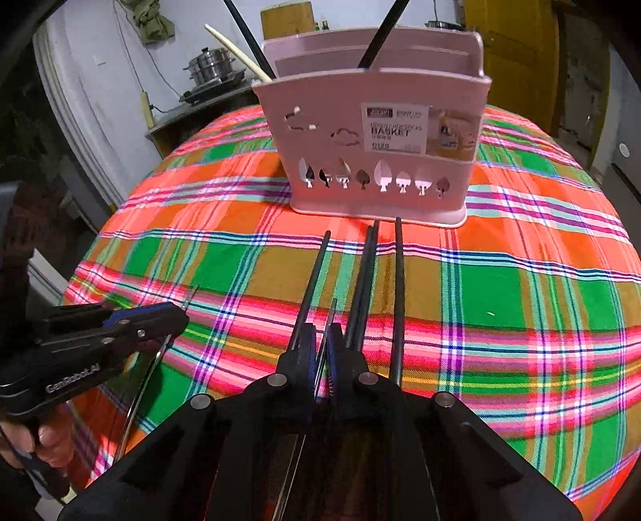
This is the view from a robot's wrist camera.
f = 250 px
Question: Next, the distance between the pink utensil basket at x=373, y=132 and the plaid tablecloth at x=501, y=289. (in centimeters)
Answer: 12.6 centimeters

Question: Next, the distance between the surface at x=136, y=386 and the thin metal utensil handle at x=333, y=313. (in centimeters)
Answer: 15.6 centimeters

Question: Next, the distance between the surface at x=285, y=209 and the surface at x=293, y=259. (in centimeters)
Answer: 5.8 centimeters

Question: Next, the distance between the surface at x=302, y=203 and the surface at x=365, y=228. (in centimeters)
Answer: 5.7 centimeters

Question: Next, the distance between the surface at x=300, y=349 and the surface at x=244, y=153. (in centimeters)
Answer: 27.5 centimeters

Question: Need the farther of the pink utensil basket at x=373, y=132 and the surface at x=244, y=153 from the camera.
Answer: the surface at x=244, y=153

